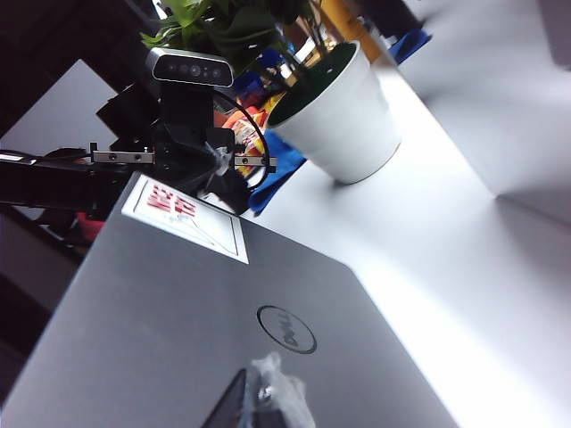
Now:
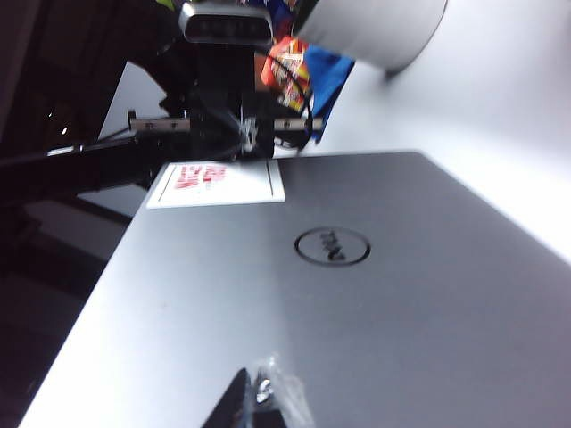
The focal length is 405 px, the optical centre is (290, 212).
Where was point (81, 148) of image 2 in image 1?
[32, 162]
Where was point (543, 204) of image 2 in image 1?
[438, 351]
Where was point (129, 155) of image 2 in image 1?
[80, 187]
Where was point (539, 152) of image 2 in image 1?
[442, 305]
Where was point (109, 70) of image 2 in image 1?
[56, 61]
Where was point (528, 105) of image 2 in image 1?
[442, 262]
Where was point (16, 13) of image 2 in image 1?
out of view
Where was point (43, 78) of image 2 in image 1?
out of view
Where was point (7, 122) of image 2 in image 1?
out of view
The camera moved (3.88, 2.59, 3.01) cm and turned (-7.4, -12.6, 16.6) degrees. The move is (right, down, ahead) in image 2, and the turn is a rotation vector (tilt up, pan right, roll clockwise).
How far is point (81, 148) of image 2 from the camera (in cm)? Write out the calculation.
Match in image 1: (32, 162)
Lens distortion: small
Without the rotation = (32, 162) rotated by (7.4, 12.6, -16.6) degrees = (130, 174)
Disparity in x = 130 − 81 = 49 px
Pixels from centre = 130 − 290 = -160 px
Depth = (focal length × move right − pixels from centre × move ahead) / disparity = (405 × 3.88 − (-160) × 3.01) / 49 = (1571.4 − (-481.6)) / 49 = 2053 / 49 = 41.9 cm
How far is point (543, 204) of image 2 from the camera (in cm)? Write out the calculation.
Match in image 1: (438, 351)
Lens distortion: small
Without the rotation = (438, 351) rotated by (7.4, 12.6, -16.6) degrees = (573, 243)
Disparity in y = 243 − 204 = 39 px
Pixels from centre = 243 − 212 = 31 px
Depth = (focal length × move down − pixels from centre × move ahead) / disparity = (405 × 2.59 − 31 × 3.01) / 39 = (1048.95 − 93.31) / 39 = 955.64 / 39 = 24.5 cm
